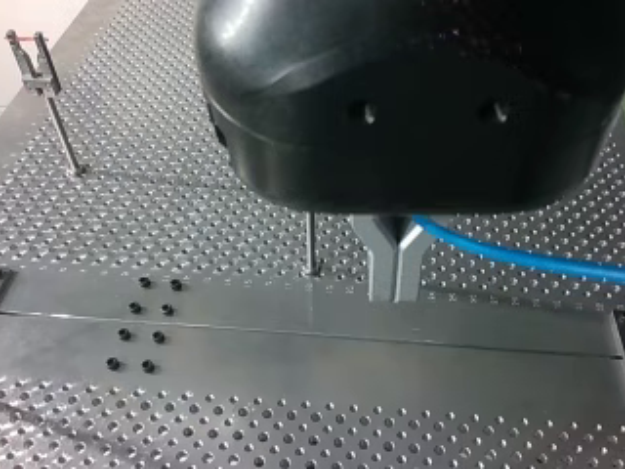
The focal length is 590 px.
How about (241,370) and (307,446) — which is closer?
(307,446)

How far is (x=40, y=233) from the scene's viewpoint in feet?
2.07

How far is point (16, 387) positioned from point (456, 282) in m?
0.40

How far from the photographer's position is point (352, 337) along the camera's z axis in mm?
538

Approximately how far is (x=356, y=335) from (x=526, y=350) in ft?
0.51

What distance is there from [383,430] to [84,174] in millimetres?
446

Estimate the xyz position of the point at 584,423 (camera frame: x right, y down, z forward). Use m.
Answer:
(0.223, 0.155, 0.474)

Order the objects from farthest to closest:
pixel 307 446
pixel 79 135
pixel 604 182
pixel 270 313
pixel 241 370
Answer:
pixel 79 135, pixel 604 182, pixel 270 313, pixel 241 370, pixel 307 446

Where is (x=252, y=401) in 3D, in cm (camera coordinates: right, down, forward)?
(-4.9, 13.9, 49.5)

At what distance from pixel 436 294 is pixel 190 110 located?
0.41m

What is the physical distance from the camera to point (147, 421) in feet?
1.59

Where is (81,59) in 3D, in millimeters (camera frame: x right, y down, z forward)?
(-325, -246, 866)

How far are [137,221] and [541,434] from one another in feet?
1.46

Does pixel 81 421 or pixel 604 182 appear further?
pixel 604 182

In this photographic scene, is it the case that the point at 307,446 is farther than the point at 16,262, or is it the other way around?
the point at 16,262

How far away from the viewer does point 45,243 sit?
62.3cm

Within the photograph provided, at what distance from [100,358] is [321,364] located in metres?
0.19

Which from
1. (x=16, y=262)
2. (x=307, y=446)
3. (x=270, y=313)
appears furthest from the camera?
(x=16, y=262)

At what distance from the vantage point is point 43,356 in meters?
0.53

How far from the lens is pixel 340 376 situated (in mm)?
509

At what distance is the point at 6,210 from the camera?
2.156 ft

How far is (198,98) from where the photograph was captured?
0.80 m

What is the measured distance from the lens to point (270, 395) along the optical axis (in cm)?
49.8
